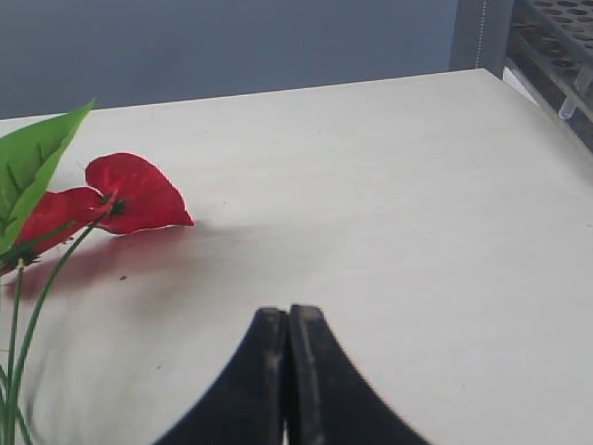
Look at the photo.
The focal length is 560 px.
[INFO] the point at 0,251 distance to camera: 12.2 inches
[INFO] the red flower near 133,192 distance to camera: 15.8 inches
[INFO] the point at 341,189 distance to camera: 20.0 inches
[INFO] the point at 456,124 distance to camera: 23.7 inches
[INFO] the point at 194,344 distance to camera: 14.4 inches
[INFO] the point at 531,62 distance to camera: 24.7 inches
[INFO] camera-to-point at 333,74 distance: 40.7 inches
